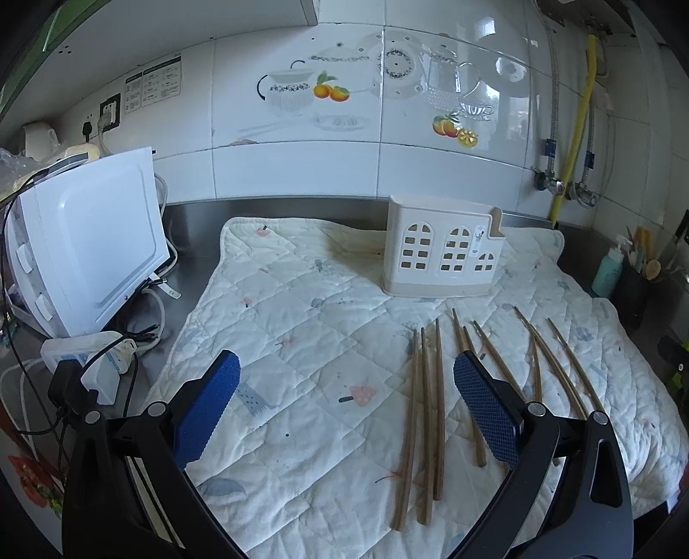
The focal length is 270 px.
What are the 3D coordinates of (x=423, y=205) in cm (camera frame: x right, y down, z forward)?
(11.7, -11.1, 38.4)

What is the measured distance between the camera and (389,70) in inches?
14.63

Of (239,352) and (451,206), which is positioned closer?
(239,352)

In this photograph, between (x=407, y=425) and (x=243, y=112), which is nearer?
(x=407, y=425)

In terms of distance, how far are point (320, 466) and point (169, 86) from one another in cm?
68.1

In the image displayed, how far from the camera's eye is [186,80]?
0.349 meters

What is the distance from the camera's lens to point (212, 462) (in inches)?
6.52

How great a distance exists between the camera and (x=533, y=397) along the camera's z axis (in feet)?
0.743

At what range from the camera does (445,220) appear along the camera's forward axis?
34.3 cm

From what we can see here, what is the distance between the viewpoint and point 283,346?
300mm

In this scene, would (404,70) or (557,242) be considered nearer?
(404,70)

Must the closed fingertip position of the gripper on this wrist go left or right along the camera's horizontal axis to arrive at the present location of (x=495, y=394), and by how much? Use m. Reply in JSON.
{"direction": "right", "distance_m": 0.050}

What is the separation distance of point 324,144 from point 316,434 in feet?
1.497

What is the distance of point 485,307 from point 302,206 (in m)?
0.369

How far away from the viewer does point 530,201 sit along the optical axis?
496mm

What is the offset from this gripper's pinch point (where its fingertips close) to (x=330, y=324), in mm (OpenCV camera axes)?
(-21, 25, 211)

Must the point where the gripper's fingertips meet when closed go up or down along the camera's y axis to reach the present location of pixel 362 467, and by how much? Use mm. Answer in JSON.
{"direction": "down", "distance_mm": 122}

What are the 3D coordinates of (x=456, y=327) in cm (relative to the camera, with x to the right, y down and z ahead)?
(14.9, 6.7, 33.8)

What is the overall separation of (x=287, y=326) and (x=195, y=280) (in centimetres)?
24.1

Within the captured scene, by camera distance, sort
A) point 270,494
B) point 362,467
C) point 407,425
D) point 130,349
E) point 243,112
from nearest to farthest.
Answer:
point 270,494 < point 362,467 < point 407,425 < point 130,349 < point 243,112

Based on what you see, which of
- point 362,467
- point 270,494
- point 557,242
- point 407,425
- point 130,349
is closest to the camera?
point 270,494

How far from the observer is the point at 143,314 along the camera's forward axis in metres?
0.331

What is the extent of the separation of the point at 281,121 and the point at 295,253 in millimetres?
258

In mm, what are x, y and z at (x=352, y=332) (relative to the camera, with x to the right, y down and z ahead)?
(6, 68, 329)

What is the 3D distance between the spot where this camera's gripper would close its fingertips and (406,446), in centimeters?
14.2

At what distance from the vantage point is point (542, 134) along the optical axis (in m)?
0.412

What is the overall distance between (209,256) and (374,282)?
0.359m
